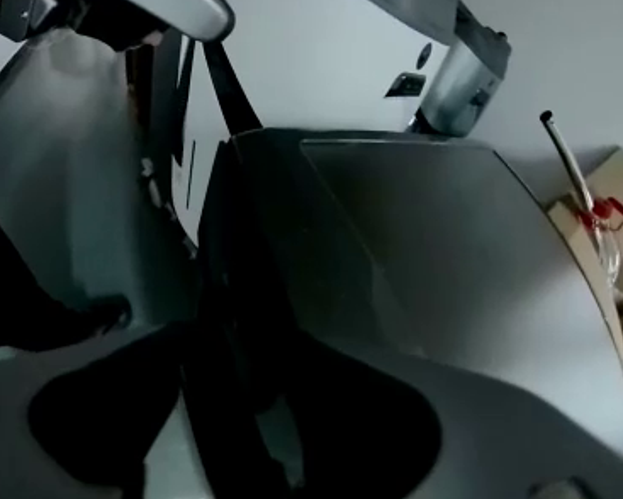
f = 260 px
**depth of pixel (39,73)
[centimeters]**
I'd say 94.2 centimeters.

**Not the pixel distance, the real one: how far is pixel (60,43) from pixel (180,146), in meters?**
I get 2.709 meters.

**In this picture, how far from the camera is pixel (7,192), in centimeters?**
I'd estimate 63.1 centimeters.

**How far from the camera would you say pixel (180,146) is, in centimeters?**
56.6 centimeters from the camera.

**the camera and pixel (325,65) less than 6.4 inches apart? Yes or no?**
no

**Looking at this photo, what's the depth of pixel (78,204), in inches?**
Looks like 32.4 inches.

